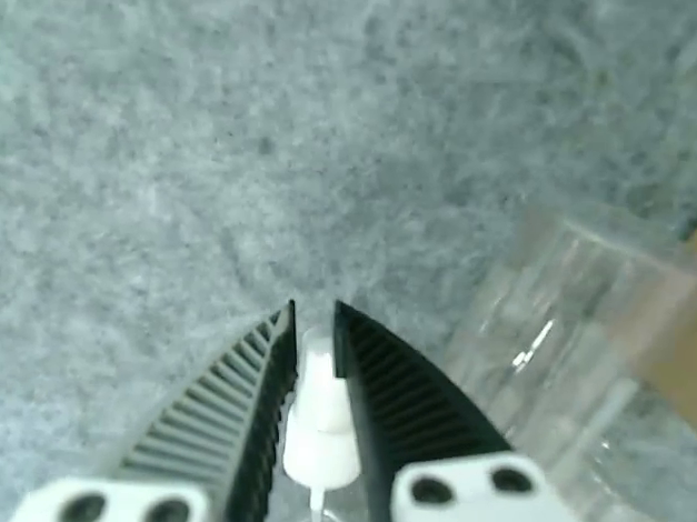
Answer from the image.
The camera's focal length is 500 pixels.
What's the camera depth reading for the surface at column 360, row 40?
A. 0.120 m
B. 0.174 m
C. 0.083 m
A
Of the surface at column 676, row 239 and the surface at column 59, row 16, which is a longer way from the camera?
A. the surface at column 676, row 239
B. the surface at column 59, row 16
A
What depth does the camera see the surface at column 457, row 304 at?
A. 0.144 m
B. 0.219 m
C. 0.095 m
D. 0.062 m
A
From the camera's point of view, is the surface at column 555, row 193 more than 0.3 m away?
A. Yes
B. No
B
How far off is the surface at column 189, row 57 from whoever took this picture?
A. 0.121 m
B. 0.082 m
A
